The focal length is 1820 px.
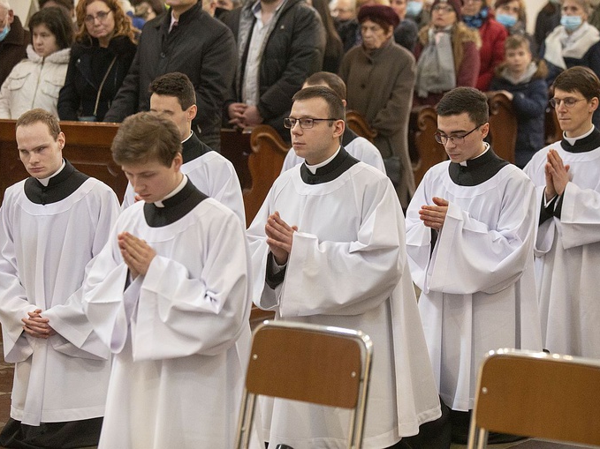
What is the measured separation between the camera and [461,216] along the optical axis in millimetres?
8995

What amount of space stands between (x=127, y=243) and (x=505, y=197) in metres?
3.06

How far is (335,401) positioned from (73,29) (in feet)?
29.2

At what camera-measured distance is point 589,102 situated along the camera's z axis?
34.9ft

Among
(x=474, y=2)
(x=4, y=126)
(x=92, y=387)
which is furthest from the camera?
(x=474, y=2)

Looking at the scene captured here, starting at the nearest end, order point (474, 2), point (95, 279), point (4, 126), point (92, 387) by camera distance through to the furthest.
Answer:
point (95, 279) → point (92, 387) → point (4, 126) → point (474, 2)

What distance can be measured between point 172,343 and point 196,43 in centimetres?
612

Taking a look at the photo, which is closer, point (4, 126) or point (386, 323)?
point (386, 323)

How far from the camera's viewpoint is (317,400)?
6.14 m

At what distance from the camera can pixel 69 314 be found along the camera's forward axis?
28.9 feet

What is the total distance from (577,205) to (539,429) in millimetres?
4947

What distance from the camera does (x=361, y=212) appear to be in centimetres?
819

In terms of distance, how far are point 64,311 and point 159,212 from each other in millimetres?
1948

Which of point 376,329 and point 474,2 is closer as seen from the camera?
point 376,329

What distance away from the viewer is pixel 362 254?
7.99 metres

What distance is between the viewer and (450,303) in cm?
940

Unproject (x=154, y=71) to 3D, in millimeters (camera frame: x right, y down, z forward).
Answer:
(-1027, -1077, 12817)

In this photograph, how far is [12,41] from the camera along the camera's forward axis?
15.1m

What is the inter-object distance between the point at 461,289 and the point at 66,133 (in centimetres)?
451

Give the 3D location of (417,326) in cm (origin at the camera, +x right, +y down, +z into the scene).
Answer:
(55, 48, 856)

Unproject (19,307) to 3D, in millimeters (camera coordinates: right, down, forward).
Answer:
(-1379, 409, 8953)

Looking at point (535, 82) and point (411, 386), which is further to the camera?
point (535, 82)

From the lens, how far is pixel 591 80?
414 inches
